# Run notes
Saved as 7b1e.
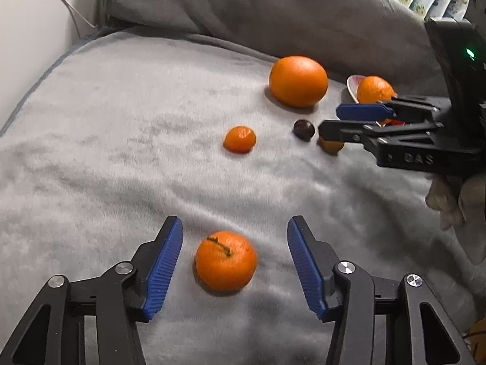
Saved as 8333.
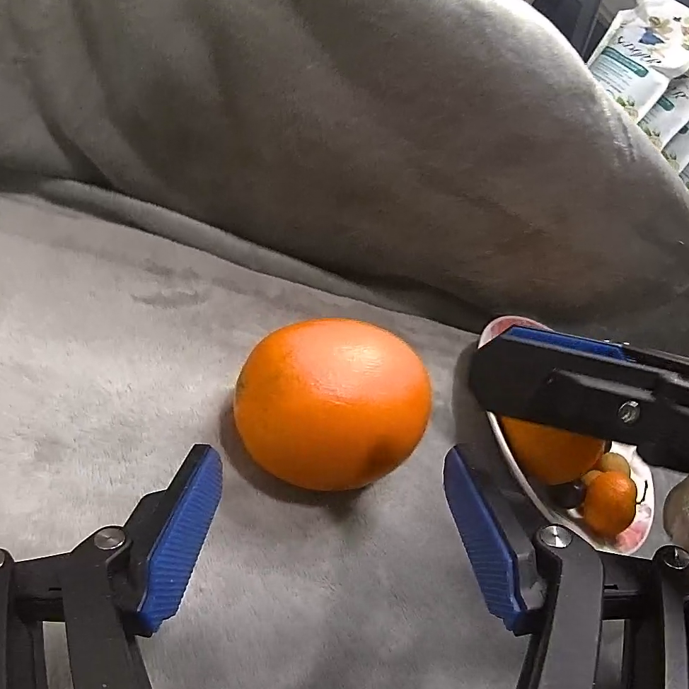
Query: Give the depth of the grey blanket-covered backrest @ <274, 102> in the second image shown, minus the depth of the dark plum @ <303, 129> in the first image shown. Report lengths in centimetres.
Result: -7.3
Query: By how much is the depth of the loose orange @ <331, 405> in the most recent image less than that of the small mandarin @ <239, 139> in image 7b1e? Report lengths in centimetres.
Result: 8.0
